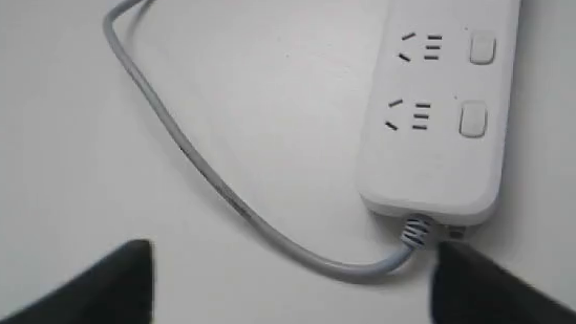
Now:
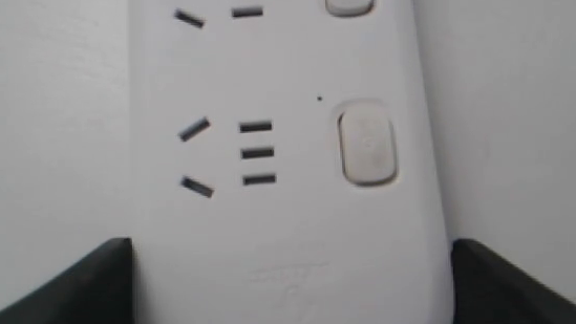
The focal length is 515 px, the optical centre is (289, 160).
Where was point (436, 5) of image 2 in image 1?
[525, 77]
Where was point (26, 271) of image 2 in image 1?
[298, 168]
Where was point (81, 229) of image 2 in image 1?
[324, 155]
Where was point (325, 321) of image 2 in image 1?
[423, 195]
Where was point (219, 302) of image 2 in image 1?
[381, 178]
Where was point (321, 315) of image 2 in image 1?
[422, 192]
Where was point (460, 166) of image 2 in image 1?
[518, 159]
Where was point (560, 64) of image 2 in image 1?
out of view
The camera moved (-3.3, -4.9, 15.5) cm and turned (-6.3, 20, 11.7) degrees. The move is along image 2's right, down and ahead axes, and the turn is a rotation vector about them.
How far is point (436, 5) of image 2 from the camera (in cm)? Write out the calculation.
In image 1: (525, 77)
Lens distortion: small
With the camera's turn undone = (525, 77) rotated by (6.3, -20, -11.7) degrees = (310, 1)
Parallax in x = 310 − 436 = -126 px
Pixels from centre = 310 − 289 = 21 px
Depth = (focal length × move right − pixels from centre × move ahead) ÷ parallax = (515 × (-3.3) − 21 × 15.5) ÷ (-126) = (-1699.5 − 325.5) ÷ (-126) = -2025 ÷ (-126) = 16.1 cm
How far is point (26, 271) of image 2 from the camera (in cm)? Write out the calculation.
In image 1: (298, 168)
Lens distortion: small
With the camera's turn undone = (298, 168) rotated by (6.3, -20, -11.7) degrees = (108, 127)
Parallax in y = 127 − 271 = -144 px
Pixels from centre = 127 − 160 = -33 px
Depth = (focal length × move down − pixels from centre × move ahead) ÷ parallax = (515 × (-4.9) − (-33) × 15.5) ÷ (-144) = (-2523.5 − (-511.5)) ÷ (-144) = -2012 ÷ (-144) = 14.0 cm
